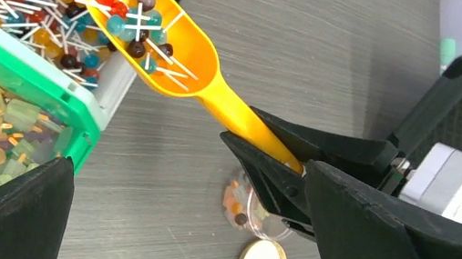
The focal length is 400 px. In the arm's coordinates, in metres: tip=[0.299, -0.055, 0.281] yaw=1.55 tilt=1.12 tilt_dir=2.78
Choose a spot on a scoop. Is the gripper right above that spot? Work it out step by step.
Scoop: at (196, 55)
Where the gripper would land: (28, 168)
Offset right in the picture ≈ 0.091 m
Offset up in the picture ≈ 0.089 m
Picture right, in the arm's axes = (cos(yaw), sin(yaw)) = (cos(1.55), sin(1.55)) = (0.021, 1.000)
Picture up, in the arm's axes = (-sin(yaw), cos(yaw)) = (-1.000, 0.021)
Move = offset right × picture right + offset up × picture up = 0.091 × (0.021, 1.000) + 0.089 × (-1.000, 0.021) = (-0.087, 0.093) m
New position = tip + move = (0.299, -0.055) + (-0.087, 0.093) = (0.212, 0.038) m
Length of the move = √((-0.087)² + 0.093²) = 0.127 m
Lined up (within 0.02 m)? 0.127 ≥ 0.02, so no
